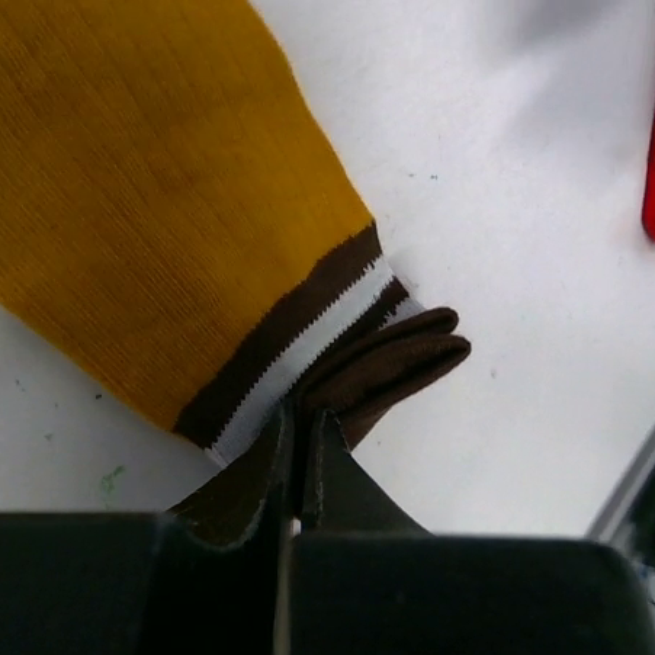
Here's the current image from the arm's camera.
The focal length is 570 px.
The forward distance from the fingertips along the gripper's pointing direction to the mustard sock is 1.7 cm.
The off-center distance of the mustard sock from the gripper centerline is 3.8 cm to the left.
